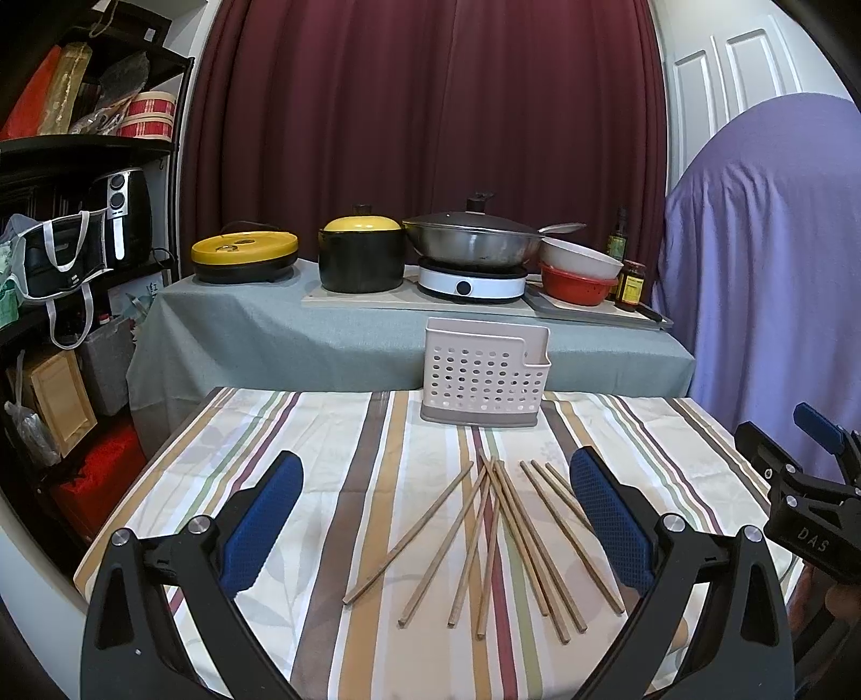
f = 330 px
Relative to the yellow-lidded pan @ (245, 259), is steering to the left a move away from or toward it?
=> toward
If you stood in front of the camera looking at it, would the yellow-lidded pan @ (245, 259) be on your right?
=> yes
